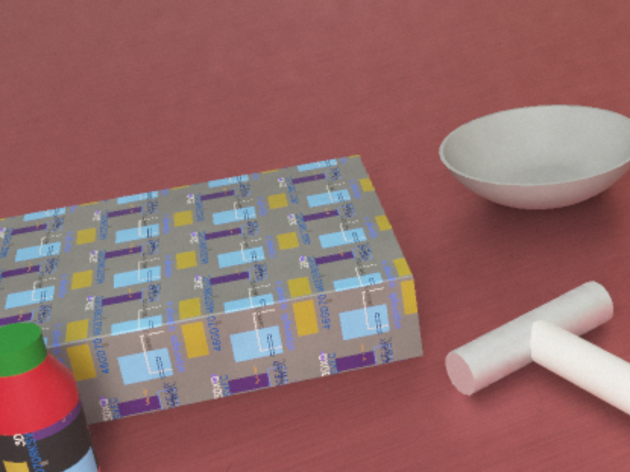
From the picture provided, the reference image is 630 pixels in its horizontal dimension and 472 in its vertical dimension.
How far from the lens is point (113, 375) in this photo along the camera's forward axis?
715 mm

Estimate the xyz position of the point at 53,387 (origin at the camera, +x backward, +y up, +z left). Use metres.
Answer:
(-0.622, -0.076, 0.129)

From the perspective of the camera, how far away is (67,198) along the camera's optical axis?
104.4cm

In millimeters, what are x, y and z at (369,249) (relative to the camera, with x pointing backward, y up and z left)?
(-750, -8, -34)

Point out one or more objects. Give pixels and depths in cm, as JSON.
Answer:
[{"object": "bowl", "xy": [542, 154], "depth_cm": 96.3}, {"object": "bottle", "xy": [37, 430], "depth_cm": 61.9}, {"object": "box", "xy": [189, 292], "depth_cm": 73.5}]

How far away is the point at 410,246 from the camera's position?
2.856ft

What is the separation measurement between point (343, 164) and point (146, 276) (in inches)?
7.31

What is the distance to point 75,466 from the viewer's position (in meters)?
0.64

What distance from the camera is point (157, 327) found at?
705 mm

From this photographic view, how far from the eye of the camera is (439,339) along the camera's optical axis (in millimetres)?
752

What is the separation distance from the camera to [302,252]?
0.76 m

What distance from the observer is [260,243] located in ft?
2.56

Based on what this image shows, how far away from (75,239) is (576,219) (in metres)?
0.35
